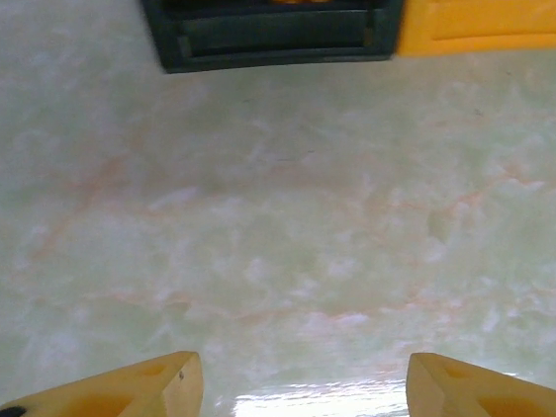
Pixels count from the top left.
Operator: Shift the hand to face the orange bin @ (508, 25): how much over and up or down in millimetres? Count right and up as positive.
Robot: (100, 66)
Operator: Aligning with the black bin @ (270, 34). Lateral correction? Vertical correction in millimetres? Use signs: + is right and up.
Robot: (-18, 62)
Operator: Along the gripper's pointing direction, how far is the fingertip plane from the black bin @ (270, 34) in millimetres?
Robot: 140
